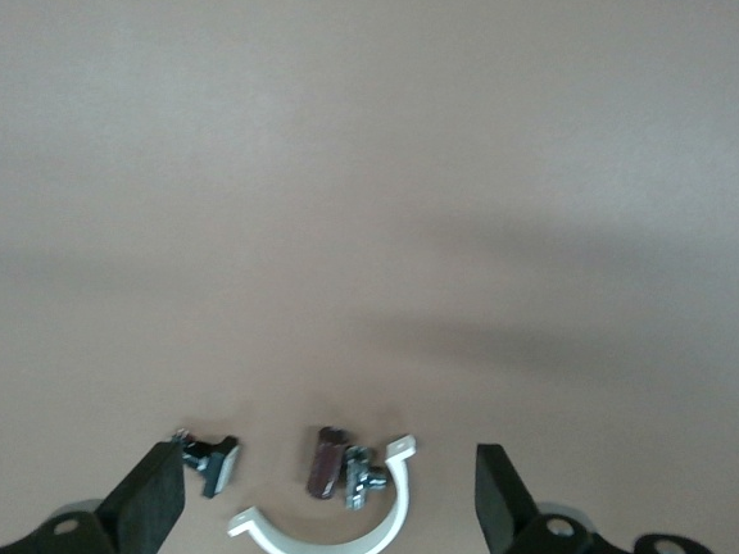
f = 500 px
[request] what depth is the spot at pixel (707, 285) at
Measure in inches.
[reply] 17.4 in.
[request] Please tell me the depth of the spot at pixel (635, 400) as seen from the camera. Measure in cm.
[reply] 46.5 cm.
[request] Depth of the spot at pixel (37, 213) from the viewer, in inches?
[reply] 16.6 in.
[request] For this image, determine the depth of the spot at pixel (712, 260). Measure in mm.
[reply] 437 mm.
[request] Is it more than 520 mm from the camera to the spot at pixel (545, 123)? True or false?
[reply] False.
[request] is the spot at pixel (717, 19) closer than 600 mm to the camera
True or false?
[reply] True.
